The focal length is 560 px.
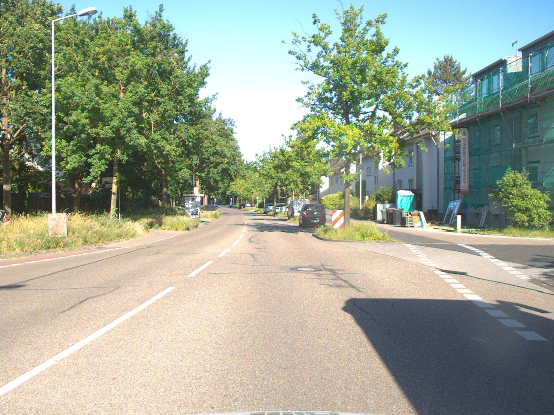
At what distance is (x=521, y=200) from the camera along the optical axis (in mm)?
25476

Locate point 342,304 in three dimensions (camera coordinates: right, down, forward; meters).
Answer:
(1.03, 1.45, 8.80)

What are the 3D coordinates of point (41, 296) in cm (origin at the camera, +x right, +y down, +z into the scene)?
(-401, 145, 941)

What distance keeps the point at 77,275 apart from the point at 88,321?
537 centimetres

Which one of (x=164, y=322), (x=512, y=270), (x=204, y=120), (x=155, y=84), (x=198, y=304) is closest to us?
(x=164, y=322)

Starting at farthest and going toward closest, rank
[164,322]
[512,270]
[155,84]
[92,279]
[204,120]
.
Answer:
[204,120] → [155,84] → [512,270] → [92,279] → [164,322]

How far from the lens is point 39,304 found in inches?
346

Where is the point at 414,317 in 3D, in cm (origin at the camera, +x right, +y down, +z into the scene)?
(190, 146, 778)

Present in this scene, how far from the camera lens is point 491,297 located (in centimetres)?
960

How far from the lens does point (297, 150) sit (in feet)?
156

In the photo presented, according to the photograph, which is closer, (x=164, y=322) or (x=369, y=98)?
(x=164, y=322)

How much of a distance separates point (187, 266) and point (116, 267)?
1879 millimetres

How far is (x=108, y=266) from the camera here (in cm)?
1394

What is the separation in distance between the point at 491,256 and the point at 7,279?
40.1 ft

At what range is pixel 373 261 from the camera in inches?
600

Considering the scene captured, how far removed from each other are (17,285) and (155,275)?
2721 millimetres

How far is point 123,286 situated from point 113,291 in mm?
577

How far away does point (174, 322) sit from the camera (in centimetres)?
724

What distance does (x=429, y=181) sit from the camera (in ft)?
157

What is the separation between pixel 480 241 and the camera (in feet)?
68.5

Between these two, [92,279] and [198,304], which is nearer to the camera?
[198,304]

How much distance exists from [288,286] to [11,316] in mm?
4765

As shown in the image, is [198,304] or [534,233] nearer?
[198,304]
